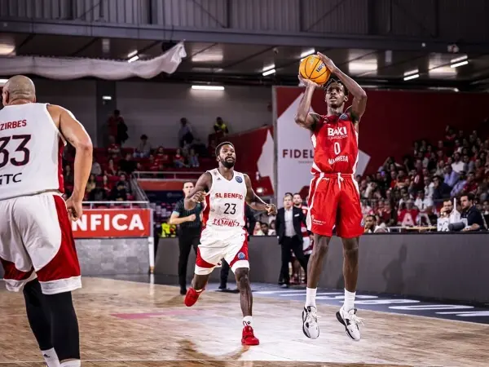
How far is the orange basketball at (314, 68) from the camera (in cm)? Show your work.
Endpoints: (300, 62), (330, 75)
Actual size ≈ 30.5 cm
Size in pixels = √((330 - 300)² + (75 - 62)²) = 33 px
Focal length ≈ 840 px
Depth = focal length × actual size / size in pixels = 840 × 30.5 / 33 = 776.4 cm
